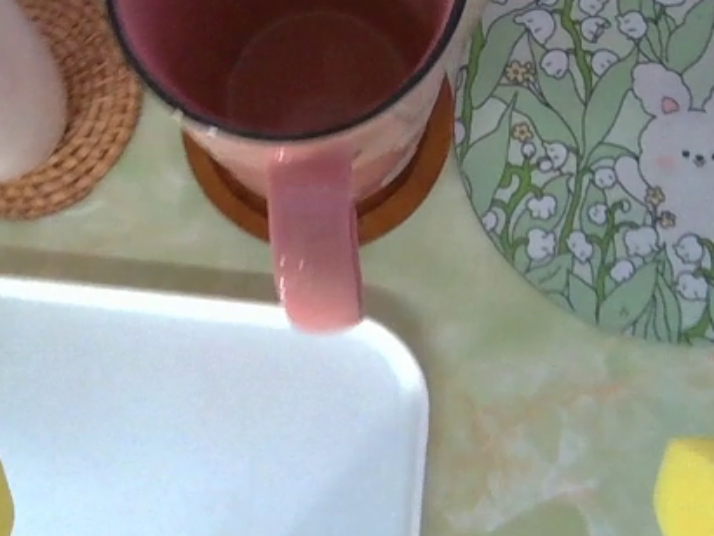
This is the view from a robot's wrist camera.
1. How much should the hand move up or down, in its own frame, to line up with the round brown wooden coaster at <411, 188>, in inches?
Down 1.2 inches
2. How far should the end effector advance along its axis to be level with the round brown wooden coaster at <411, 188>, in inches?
6.9 inches
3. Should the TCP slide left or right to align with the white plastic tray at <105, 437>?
Left
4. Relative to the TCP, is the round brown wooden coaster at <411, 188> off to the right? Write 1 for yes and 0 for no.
1
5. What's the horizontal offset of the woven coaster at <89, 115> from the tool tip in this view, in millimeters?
Left 98 millimeters
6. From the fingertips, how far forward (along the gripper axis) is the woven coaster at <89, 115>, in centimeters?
20.5 centimeters
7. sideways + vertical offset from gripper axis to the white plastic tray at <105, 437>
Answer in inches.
Left 3.4 inches and down 4.8 inches
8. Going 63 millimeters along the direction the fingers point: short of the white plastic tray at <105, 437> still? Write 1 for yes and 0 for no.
1
